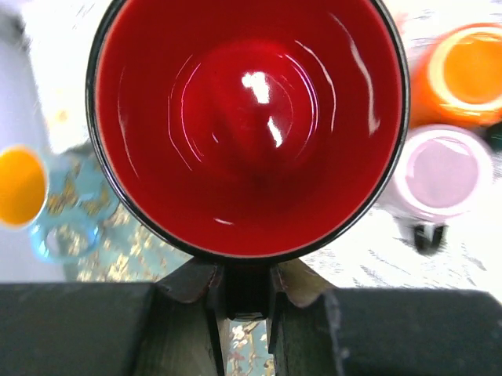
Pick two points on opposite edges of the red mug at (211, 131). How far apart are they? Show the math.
Physical size: about 9.2 cm
Edges: (89, 131), (405, 131)
Size in pixels = 405 - 89 = 316 px
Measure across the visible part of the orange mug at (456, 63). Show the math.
Physical size: about 7.8 cm
Edges: (456, 30), (456, 124)
Size in pixels = 124 - 30 = 94 px
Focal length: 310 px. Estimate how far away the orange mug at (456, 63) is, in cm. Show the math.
Depth = focal length * physical size / size in pixels = 310 * 7.8 / 94 = 25.7 cm
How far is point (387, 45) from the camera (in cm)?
8.7
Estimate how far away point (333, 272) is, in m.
0.352
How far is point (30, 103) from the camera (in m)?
0.470
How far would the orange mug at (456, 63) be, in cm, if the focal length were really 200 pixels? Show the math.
Depth = focal length * physical size / size in pixels = 200 * 7.8 / 94 = 16.6 cm
